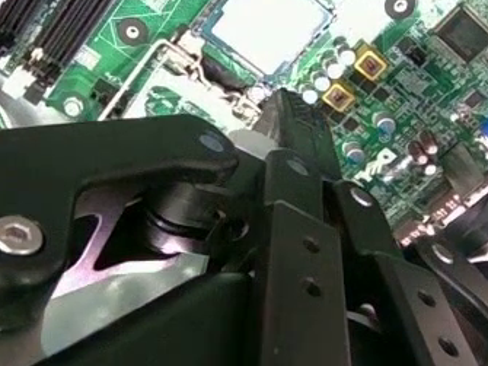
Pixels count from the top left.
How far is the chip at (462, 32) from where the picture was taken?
23.0 cm
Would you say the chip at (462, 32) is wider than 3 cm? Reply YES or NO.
NO
